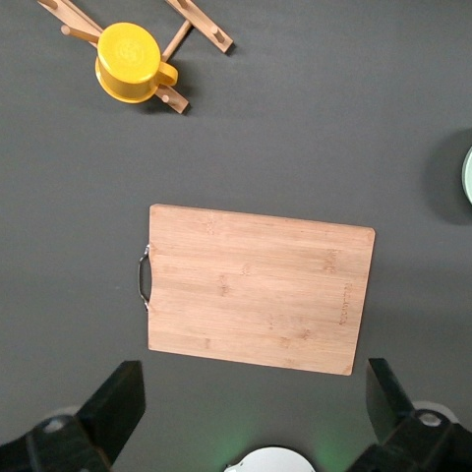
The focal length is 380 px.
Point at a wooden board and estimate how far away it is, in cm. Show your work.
Location: (254, 289)
Endpoints: (151, 277), (363, 302)
Size in pixels = √((363 − 151)² + (302 − 277)²) = 213 px
True size ≈ 32.6 cm
Distance from the camera = focal length × true size ÷ size in pixels = 380 × 32.6 ÷ 213 = 58.2 cm
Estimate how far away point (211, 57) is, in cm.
51.7
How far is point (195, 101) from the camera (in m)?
0.531
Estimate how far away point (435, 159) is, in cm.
53.1
